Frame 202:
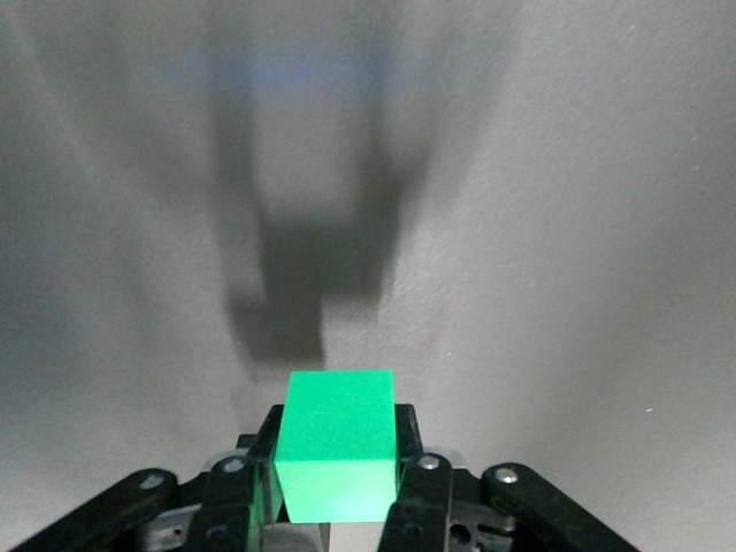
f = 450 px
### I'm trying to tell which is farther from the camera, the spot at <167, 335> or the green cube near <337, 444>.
The spot at <167, 335>

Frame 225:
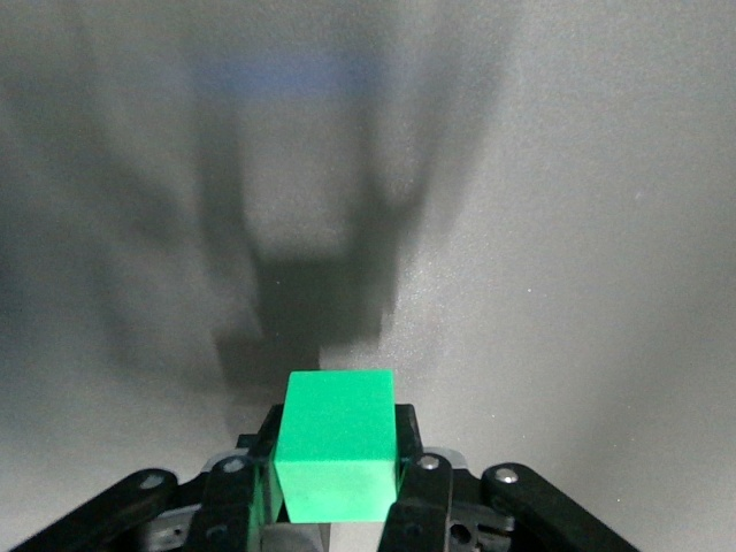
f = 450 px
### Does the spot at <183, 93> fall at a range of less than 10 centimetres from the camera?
Nope

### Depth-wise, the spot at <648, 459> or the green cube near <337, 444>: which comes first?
The green cube near <337, 444>

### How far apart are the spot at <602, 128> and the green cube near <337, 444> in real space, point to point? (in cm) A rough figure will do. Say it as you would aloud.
Twelve centimetres

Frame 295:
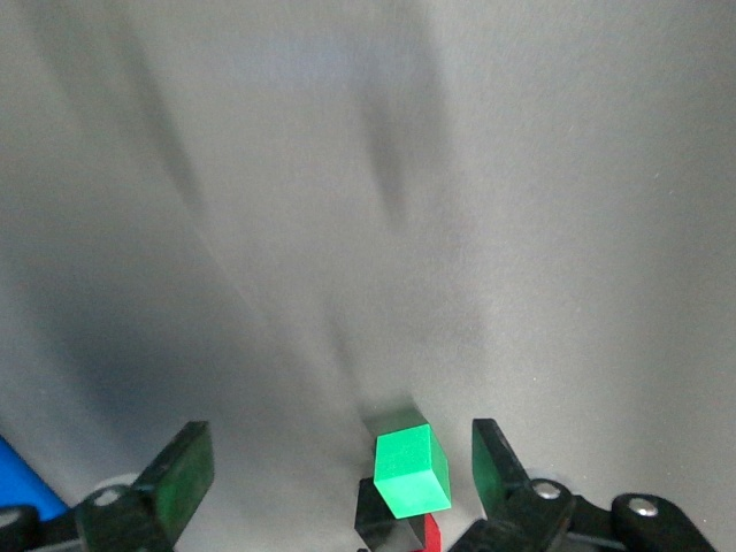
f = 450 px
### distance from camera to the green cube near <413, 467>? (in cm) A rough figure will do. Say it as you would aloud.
Twenty-four centimetres

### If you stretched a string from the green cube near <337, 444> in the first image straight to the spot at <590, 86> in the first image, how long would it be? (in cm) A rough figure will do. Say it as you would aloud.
Thirteen centimetres

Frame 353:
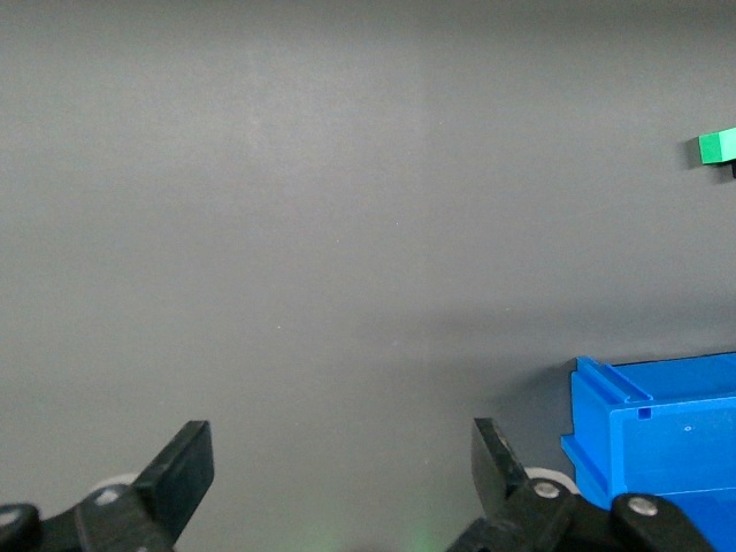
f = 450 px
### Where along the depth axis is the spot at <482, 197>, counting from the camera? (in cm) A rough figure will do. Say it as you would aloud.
Fifty-seven centimetres

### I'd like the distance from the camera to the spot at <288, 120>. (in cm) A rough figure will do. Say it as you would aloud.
Fifty-five centimetres

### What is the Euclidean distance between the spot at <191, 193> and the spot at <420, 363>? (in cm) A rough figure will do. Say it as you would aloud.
Thirty-eight centimetres

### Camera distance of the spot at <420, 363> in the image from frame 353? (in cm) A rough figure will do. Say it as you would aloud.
Sixty-one centimetres

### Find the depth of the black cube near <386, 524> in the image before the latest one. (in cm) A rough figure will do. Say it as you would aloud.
Twenty-six centimetres

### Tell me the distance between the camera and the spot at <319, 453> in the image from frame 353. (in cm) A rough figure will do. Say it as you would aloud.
Sixty-four centimetres

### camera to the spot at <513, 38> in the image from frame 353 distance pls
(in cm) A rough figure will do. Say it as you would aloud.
Fifty-three centimetres

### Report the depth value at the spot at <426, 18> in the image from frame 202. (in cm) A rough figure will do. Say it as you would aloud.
Thirteen centimetres

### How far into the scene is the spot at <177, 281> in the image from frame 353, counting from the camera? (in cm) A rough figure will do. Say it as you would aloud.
Sixty centimetres

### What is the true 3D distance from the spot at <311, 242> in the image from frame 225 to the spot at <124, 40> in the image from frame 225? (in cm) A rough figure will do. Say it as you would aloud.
Eight centimetres

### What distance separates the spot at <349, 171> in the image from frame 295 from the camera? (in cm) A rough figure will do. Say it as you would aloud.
Twenty centimetres

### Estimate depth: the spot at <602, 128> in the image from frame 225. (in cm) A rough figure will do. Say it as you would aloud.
Fourteen centimetres

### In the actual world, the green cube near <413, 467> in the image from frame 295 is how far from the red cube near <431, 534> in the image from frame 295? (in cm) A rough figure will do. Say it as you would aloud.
Eight centimetres

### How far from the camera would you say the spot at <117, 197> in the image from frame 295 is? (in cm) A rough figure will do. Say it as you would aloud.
Twenty-two centimetres

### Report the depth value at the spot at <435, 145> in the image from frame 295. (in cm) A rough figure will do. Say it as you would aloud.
Twenty centimetres

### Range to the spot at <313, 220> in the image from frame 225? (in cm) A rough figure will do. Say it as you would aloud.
Fifteen centimetres

